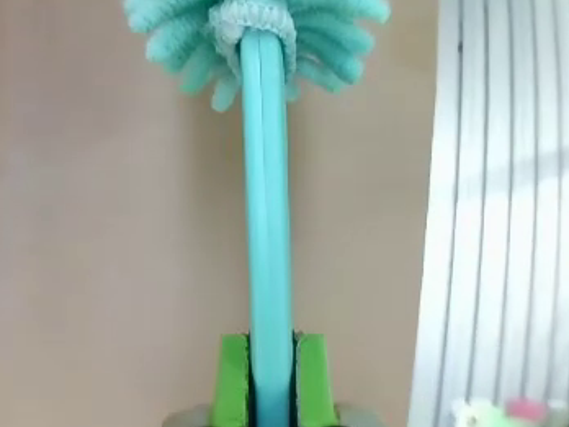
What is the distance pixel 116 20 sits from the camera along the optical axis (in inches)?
15.81

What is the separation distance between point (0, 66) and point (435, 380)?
0.457m

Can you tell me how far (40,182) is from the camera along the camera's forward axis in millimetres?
378

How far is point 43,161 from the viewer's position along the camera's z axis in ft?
1.248

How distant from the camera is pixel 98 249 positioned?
14.83 inches

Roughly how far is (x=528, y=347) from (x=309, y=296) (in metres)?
0.284

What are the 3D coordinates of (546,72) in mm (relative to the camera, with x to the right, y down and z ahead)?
(290, -153, 598)

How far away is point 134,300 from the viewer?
0.375 metres

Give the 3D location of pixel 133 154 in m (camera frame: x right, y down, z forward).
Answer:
(-0.102, -0.039, 0.389)

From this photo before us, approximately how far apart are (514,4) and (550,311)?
337 mm

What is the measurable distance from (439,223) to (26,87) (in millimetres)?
383

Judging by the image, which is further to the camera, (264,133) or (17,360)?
(17,360)

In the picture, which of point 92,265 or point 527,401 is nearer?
point 92,265

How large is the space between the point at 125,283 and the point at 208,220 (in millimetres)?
69

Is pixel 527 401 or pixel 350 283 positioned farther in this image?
pixel 527 401

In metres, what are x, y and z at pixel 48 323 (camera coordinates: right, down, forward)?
(-0.155, 0.073, 0.365)

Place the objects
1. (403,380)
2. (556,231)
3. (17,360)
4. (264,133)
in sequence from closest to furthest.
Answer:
(264,133) < (17,360) < (403,380) < (556,231)

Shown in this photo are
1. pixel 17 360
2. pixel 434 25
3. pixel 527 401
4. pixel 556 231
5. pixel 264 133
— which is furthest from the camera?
pixel 556 231

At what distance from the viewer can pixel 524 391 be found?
0.536 meters

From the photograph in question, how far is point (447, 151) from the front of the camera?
0.567 metres

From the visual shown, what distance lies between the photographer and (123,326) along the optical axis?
371 millimetres

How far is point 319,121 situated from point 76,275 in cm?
19.6

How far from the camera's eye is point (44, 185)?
0.378 meters
